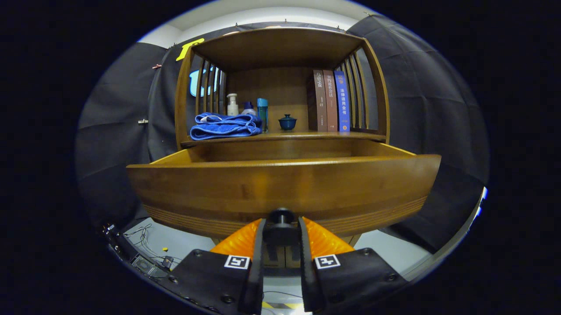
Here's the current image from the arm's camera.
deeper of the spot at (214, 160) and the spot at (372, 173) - The spot at (214, 160)
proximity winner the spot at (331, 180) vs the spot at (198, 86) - The spot at (331, 180)
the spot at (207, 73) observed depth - 0.369m
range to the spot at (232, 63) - 0.429m
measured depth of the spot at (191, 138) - 0.299m
